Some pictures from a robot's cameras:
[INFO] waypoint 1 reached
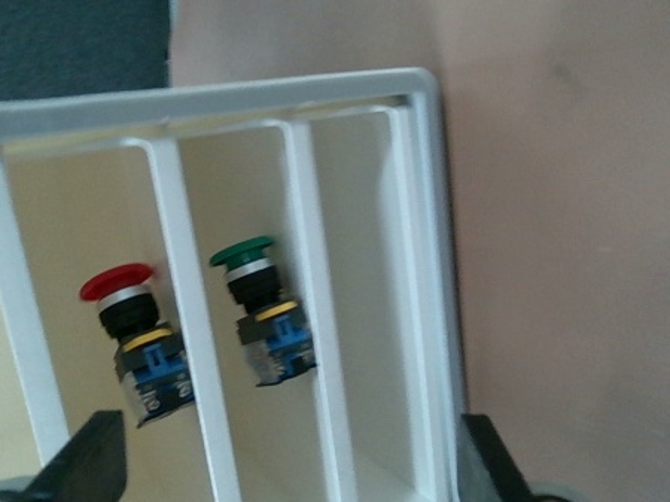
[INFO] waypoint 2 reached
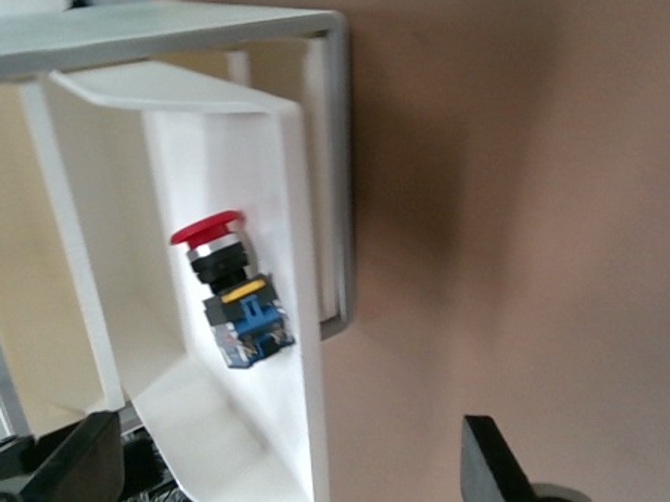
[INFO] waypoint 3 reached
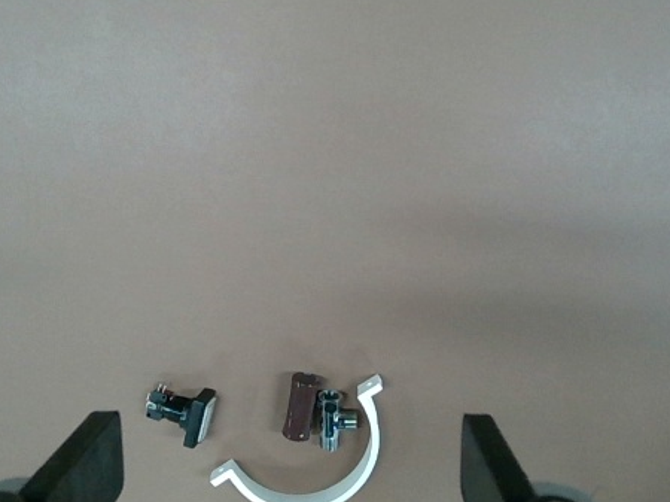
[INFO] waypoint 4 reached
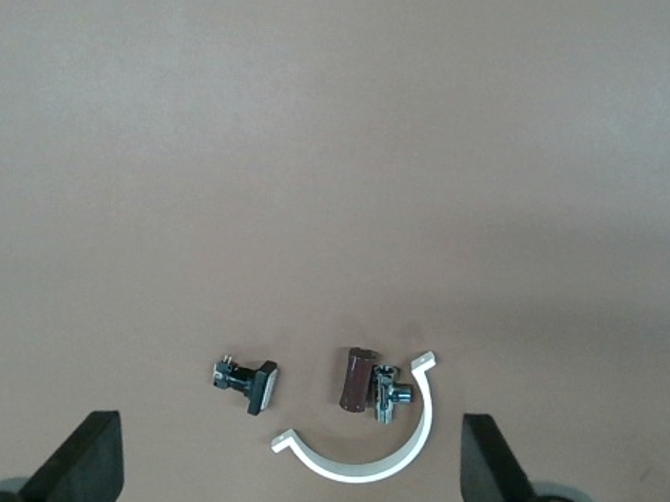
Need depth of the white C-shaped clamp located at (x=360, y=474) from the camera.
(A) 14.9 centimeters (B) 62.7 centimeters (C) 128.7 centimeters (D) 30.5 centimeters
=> (B) 62.7 centimeters
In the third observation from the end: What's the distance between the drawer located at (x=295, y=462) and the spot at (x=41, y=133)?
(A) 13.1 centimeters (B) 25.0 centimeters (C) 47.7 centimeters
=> (B) 25.0 centimeters
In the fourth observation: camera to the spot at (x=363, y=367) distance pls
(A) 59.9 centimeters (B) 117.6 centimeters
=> (A) 59.9 centimeters
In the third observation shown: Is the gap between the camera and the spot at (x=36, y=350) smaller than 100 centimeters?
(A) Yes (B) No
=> (A) Yes
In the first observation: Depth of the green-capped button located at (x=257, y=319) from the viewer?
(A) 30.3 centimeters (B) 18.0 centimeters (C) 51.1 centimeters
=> (A) 30.3 centimeters
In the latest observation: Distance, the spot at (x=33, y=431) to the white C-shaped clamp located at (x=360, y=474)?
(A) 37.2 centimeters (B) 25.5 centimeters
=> (A) 37.2 centimeters
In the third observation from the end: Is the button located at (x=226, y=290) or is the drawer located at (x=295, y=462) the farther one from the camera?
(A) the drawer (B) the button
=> (A) the drawer
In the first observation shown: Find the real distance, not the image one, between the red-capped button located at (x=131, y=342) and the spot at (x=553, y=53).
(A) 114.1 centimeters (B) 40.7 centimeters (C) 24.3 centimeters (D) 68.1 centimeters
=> (C) 24.3 centimeters
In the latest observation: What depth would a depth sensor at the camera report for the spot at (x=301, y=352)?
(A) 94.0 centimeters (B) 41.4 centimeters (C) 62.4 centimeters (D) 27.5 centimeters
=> (C) 62.4 centimeters
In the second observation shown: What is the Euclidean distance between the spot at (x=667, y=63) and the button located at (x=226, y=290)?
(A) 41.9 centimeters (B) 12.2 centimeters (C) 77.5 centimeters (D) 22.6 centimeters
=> (D) 22.6 centimeters
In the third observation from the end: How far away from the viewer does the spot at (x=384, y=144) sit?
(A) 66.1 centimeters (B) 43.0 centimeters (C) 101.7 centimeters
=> (B) 43.0 centimeters
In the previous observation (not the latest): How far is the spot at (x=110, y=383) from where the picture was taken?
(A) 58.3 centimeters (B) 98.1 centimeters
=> (A) 58.3 centimeters
